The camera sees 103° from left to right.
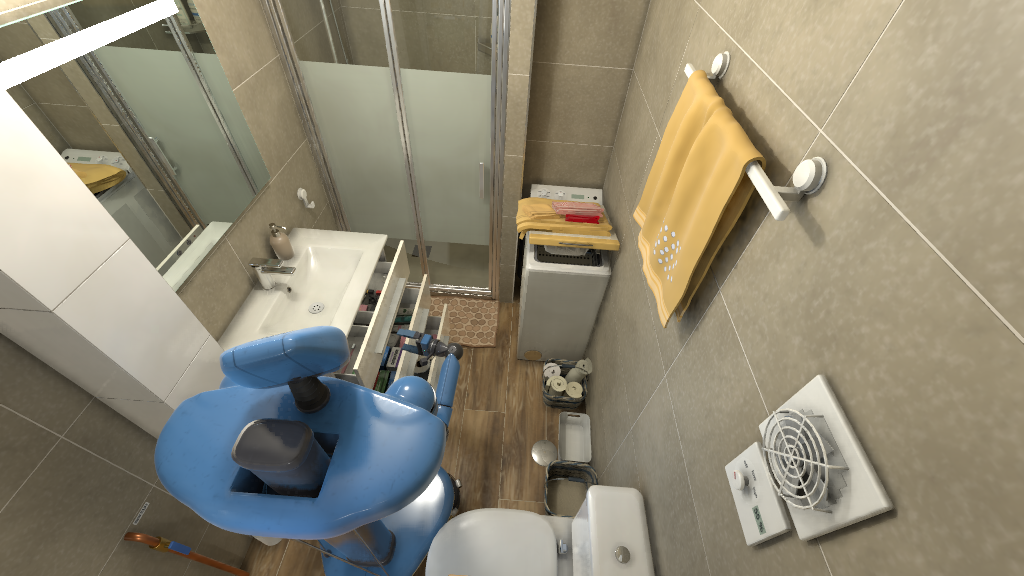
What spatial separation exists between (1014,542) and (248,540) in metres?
2.307

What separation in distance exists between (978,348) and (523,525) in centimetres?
141.7

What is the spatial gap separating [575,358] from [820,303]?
1.859 metres

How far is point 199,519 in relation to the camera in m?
1.471

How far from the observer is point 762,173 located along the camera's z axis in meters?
0.693

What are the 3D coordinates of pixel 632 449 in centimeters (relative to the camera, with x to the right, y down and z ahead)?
(42.6, 57.1, 143.7)

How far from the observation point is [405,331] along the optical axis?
64.40 inches

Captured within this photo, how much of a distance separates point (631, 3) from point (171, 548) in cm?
251.4

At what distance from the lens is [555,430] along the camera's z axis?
7.254 feet

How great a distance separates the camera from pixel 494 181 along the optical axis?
84.24 inches

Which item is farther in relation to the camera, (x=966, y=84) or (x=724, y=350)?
(x=724, y=350)

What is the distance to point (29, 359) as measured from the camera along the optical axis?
35.82 inches

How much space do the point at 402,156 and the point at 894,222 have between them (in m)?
1.976

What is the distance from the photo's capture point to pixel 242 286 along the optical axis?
63.33 inches

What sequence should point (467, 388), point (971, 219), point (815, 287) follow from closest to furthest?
point (971, 219)
point (815, 287)
point (467, 388)

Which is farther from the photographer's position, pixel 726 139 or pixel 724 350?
pixel 724 350

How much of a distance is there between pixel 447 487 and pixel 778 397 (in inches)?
56.69

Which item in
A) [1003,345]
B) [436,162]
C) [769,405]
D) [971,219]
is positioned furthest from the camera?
[436,162]

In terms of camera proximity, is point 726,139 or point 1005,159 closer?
point 1005,159

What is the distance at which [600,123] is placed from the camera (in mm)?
2016

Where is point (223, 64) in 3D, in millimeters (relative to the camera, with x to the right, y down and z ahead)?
(-1007, -780, 1419)

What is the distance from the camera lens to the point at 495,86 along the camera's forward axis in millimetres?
1793

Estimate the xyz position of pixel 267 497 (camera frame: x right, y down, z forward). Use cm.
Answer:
(-50.8, 43.5, 84.4)
